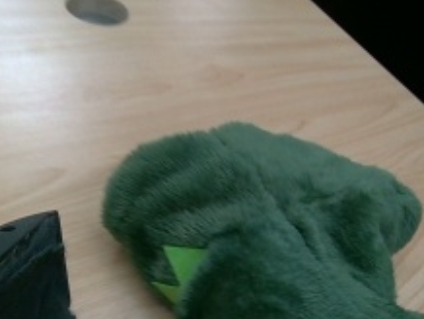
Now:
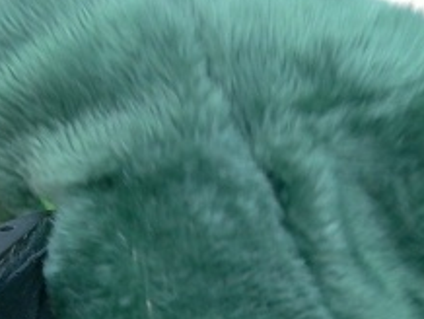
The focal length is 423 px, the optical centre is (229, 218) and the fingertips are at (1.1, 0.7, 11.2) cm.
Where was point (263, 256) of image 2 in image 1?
[301, 254]
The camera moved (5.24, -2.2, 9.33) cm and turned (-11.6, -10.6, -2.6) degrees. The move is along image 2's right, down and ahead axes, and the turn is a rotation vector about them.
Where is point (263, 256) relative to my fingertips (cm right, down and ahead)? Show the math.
Match in image 1: (301, 254)
Lens distortion: small
Without the rotation = (301, 254) rotated by (11.6, 10.6, 2.6) degrees = (386, 173)
Disparity in x = 386 - 263 = 123 px
Pixels from centre = 386 - 229 = 157 px
Depth = (focal length · move right - pixels from centre · move ahead) / disparity = (423 · 5.24 - 157 · 9.33) / 123 = (2216.52 - 1464.81) / 123 = 751.71 / 123 = 6.1 cm
Right of the camera = (x - centre x) · depth / focal length = (263 - 229) · 6.1 / 423 = 0.5 cm
Down from the camera = (y - centre y) · depth / focal length = (256 - 218) · 6.1 / 423 = 0.5 cm
From the fingertips = (right, down, depth) - fingertips = (0.5, 0.5, 6.1) - (1.1, 0.7, 11.2) = (-0.6, -0.2, -5.1) cm
Between the fingers? maybe
